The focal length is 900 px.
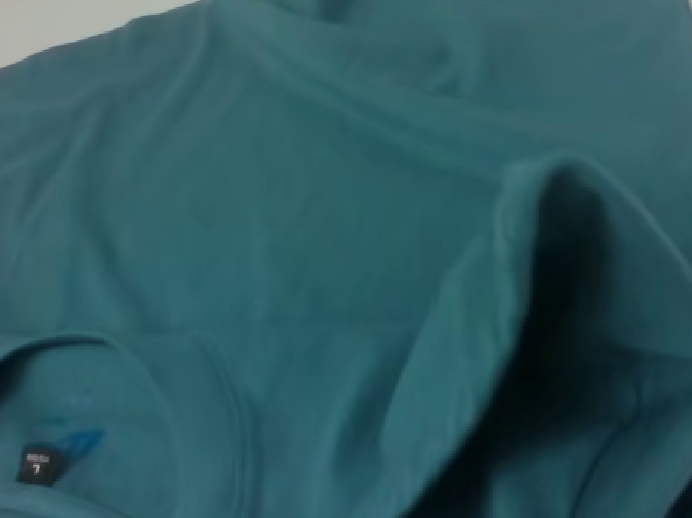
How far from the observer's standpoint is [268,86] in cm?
46.7

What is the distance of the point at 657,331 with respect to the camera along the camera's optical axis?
0.254 m

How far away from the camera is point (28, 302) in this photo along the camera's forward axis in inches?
16.63

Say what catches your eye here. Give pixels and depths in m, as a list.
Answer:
- tag (39, 462): 0.349 m

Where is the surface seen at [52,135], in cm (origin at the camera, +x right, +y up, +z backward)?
(-17.0, 7.1, -52.3)

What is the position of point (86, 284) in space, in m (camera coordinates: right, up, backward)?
(-0.118, -0.012, -0.413)

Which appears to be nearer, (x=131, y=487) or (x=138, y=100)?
(x=131, y=487)

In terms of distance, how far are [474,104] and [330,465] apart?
0.565 feet

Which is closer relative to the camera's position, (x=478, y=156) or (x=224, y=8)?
(x=478, y=156)

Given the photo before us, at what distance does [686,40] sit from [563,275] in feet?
0.513

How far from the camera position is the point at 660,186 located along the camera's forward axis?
316 millimetres

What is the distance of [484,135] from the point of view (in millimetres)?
366

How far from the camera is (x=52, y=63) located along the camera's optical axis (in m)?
0.597

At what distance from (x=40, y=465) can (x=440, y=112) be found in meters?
0.215

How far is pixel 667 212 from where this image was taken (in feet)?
1.004

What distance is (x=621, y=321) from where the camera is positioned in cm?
25.7

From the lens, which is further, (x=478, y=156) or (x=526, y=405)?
(x=478, y=156)

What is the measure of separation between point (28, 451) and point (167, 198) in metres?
0.139
